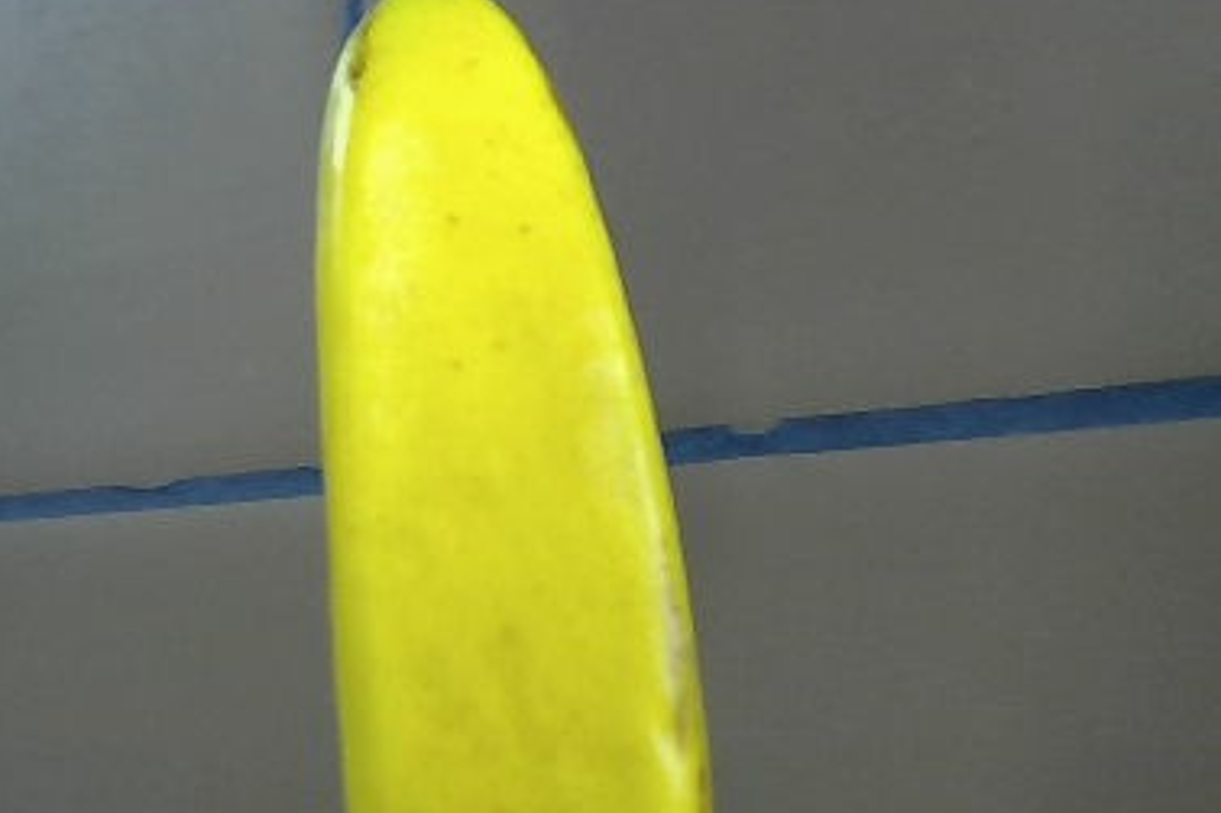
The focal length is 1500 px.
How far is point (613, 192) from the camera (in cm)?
46.2
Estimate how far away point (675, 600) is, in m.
0.128
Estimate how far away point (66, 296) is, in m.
0.585
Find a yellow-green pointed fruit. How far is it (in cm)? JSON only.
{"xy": [526, 769], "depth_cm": 12.1}
